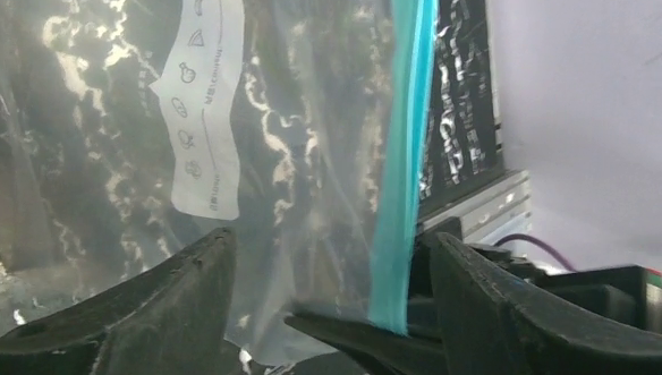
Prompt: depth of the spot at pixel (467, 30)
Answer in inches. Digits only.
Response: 24.4

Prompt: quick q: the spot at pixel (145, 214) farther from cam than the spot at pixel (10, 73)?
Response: yes

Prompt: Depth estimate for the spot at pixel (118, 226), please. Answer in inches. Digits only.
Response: 13.3

